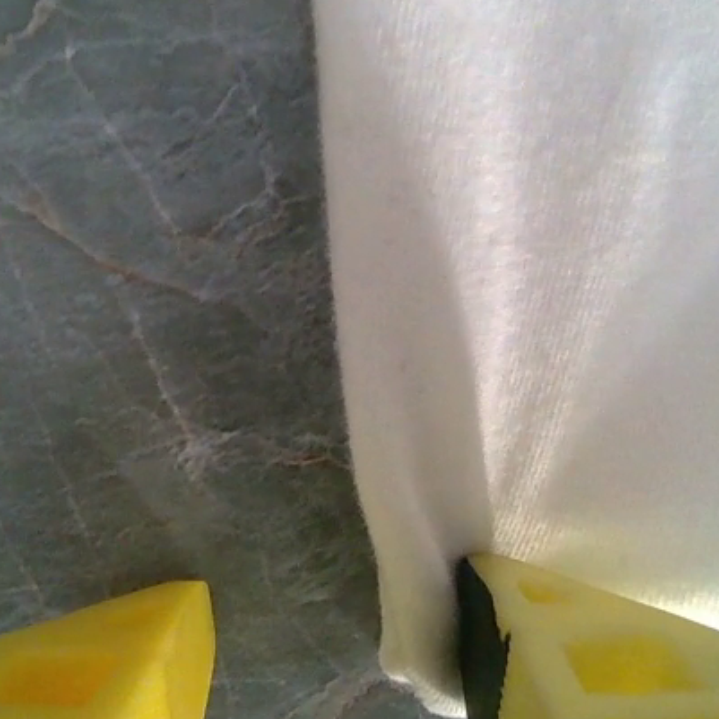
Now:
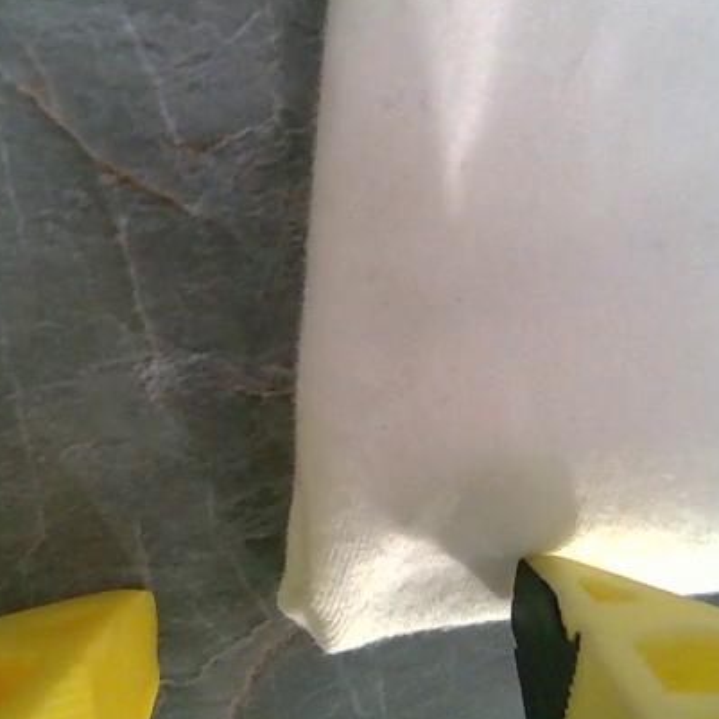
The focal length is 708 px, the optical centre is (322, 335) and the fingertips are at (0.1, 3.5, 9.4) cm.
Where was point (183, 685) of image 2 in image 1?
out of view
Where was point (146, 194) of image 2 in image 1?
[153, 287]
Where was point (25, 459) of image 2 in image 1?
[85, 545]
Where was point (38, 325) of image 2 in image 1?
[75, 423]
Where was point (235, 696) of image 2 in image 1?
out of view
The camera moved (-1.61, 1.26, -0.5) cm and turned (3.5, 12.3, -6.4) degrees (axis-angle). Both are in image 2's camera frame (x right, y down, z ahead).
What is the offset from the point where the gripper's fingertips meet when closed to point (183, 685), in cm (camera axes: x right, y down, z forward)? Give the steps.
In image 1: out of view, so can't triangulate
Estimated depth ≈ 9.6 cm
Right of the camera = (x - centre x) × depth / focal length = (183 - 322) × 9.6 / 708 = -1.9 cm
Down from the camera = (y - centre y) × depth / focal length = (685 - 335) × 9.6 / 708 = 4.7 cm
Offset = (right, down, depth) - fingertips = (-1.9, 4.7, 9.6) - (0.1, 3.5, 9.4) = (-2.0, 1.2, 0.2) cm
Would closing now pinch that exact spot? maybe
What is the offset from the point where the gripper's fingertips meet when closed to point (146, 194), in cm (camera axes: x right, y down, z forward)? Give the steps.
In image 1: (153, 287)
Lens distortion: small
With the camera's turn undone = (153, 287) rotated by (-3.5, -12.3, 6.4) degrees = (-13, 299)
Disparity in x = -13 - 146 = -159 px
Pixels from centre = -13 - 322 = -335 px
Depth = (focal length × move right - pixels from centre × move ahead) / disparity = (708 × (-1.61) - (-335) × (-0.5)) / (-159) = (-1139.88 - 167.5) / (-159) = -1307.38 / (-159) = 8.2 cm
Right of the camera = (x - centre x) × depth / focal length = (146 - 322) × 8.2 / 708 = -2.0 cm
Down from the camera = (y - centre y) × depth / focal length = (194 - 335) × 8.2 / 708 = -1.6 cm
Offset = (right, down, depth) - fingertips = (-2.0, -1.6, 8.2) - (0.1, 3.5, 9.4) = (-2.1, -5.1, -1.2) cm
Would closing now pinch that exact spot? no
